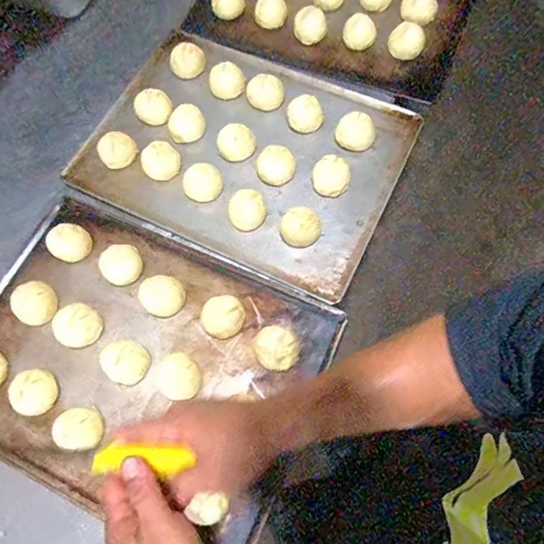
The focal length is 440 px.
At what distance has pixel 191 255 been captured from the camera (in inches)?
24.11

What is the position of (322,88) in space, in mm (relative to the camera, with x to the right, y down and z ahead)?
(79, -287, 690)

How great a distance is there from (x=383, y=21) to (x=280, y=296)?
1.742ft

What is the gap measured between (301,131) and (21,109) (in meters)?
0.457

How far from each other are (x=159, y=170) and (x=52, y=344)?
281 mm

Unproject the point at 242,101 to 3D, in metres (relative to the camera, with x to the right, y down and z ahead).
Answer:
(-0.045, -0.265, 0.685)

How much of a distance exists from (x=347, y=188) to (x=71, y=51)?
541mm

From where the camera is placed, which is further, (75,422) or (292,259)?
(292,259)

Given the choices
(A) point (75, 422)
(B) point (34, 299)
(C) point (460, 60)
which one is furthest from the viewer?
(C) point (460, 60)

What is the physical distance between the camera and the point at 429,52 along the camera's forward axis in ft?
2.259

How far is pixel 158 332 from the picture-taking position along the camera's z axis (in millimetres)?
572

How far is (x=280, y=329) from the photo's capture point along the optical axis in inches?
20.58

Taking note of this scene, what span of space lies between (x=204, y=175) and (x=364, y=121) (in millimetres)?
246

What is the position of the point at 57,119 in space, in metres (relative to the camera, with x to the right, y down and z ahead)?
(-0.348, -0.248, 0.717)

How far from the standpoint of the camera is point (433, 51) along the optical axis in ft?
2.241

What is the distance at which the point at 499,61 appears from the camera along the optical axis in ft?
1.726

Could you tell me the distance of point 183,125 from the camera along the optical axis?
65.7 centimetres

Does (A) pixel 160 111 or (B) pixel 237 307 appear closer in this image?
(B) pixel 237 307

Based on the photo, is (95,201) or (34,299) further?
(95,201)

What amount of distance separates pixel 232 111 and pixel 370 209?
266 mm

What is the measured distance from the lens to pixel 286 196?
0.635m

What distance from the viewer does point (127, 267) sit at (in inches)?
23.33

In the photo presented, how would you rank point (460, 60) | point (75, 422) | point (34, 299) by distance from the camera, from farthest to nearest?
point (460, 60), point (34, 299), point (75, 422)
